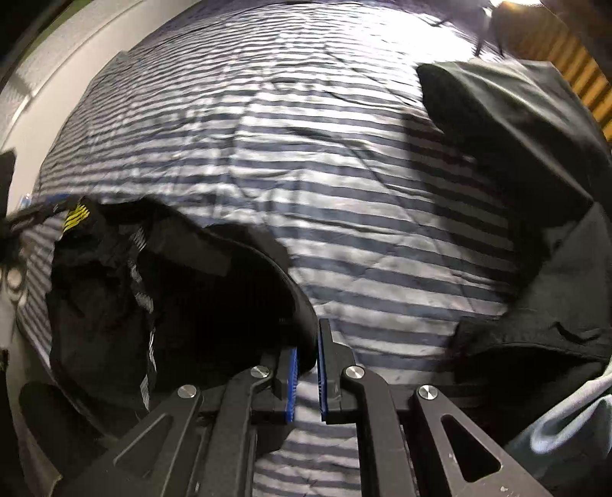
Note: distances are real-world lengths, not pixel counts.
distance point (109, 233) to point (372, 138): 274 millimetres.
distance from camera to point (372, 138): 196 millimetres.
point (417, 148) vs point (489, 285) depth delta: 29 millimetres.
